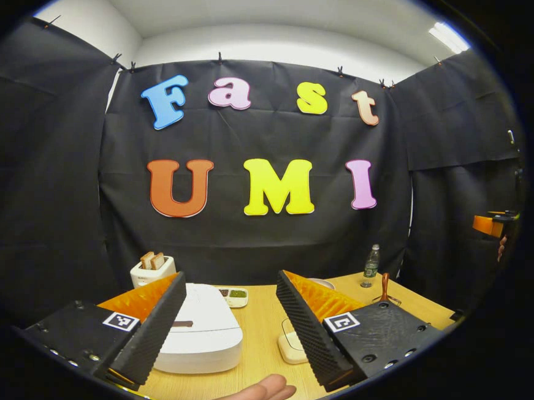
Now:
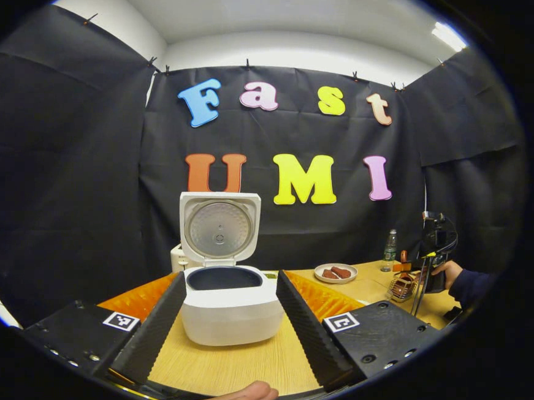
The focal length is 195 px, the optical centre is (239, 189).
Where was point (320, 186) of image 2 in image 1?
[297, 194]
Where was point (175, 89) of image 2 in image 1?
[139, 87]
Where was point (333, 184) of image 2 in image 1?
[310, 191]
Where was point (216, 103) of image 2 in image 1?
[181, 102]
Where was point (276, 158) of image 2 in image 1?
[247, 163]
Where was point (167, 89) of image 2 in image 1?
[130, 88]
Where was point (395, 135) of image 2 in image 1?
[381, 136]
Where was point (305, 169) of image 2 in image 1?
[280, 175]
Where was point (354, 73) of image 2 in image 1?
[339, 68]
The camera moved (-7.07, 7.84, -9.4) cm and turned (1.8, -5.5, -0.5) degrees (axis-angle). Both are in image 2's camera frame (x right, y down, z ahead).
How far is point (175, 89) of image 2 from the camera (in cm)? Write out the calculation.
Match in image 1: (139, 87)
Lens distortion: too large to triangulate
Estimated depth ≈ 101.9 cm
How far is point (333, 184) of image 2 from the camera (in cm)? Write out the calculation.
Match in image 1: (310, 191)
Lens distortion: too large to triangulate
Estimated depth ≈ 96.6 cm
